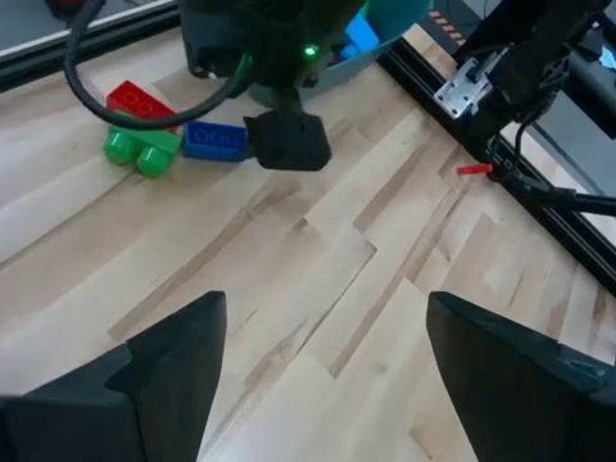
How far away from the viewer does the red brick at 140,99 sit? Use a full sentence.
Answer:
The camera sees the red brick at 140,99 at a depth of 0.404 metres.
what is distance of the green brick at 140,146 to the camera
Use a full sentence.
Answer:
The green brick at 140,146 appears at a camera distance of 0.380 metres.
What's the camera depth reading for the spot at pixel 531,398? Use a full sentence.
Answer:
From the look of it, the spot at pixel 531,398 is 0.068 metres from the camera.
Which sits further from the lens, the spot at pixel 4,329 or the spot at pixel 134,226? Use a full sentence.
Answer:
Out of the spot at pixel 134,226 and the spot at pixel 4,329, the one further from the camera is the spot at pixel 134,226.
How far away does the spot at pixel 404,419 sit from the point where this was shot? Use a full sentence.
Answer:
The range from the camera to the spot at pixel 404,419 is 0.409 metres.
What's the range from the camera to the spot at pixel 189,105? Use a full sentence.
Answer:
From where the picture was taken, the spot at pixel 189,105 is about 0.456 metres away.
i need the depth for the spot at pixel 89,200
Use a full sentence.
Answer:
In this image, the depth of the spot at pixel 89,200 is roughly 0.361 metres.
